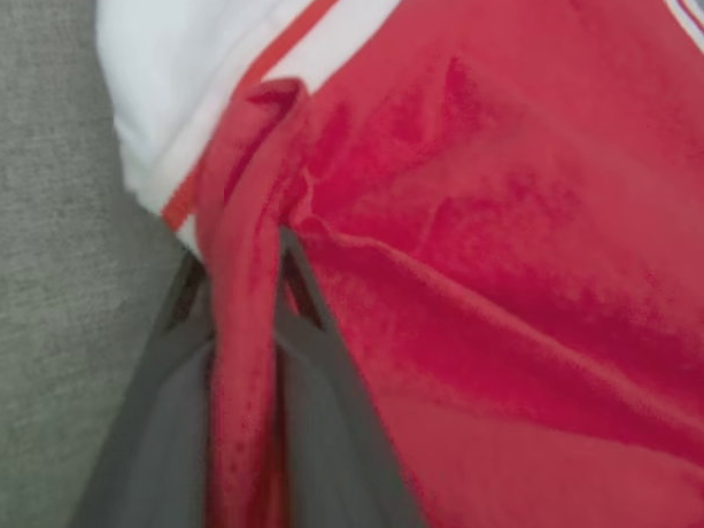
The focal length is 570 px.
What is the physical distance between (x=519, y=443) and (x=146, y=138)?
0.089 meters

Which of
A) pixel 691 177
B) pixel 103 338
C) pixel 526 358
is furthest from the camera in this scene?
pixel 691 177

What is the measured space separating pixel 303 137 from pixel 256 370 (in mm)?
50

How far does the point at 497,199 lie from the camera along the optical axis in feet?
0.401

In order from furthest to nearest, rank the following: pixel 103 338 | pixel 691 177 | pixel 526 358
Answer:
1. pixel 691 177
2. pixel 526 358
3. pixel 103 338

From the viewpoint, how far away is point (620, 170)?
138mm

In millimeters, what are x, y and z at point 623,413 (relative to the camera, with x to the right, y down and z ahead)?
(52, 29, 122)

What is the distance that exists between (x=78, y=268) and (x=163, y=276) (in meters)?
0.015

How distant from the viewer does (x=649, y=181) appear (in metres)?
0.143

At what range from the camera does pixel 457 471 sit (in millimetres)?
105

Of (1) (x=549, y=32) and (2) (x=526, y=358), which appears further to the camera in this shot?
(1) (x=549, y=32)

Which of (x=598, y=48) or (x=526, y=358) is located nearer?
(x=526, y=358)

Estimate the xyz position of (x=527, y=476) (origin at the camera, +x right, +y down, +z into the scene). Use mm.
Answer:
(30, 38, 110)

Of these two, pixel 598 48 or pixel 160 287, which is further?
pixel 598 48

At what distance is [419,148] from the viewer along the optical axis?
0.124 metres

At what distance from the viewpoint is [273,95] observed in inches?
4.29

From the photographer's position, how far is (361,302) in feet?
0.353

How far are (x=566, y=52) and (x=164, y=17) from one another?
0.105m

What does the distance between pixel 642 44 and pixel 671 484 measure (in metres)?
0.110

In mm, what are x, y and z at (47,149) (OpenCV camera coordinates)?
(-56, -21, 96)

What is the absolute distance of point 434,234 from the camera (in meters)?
0.117

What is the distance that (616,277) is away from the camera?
12.5cm

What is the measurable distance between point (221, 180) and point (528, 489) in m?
0.077
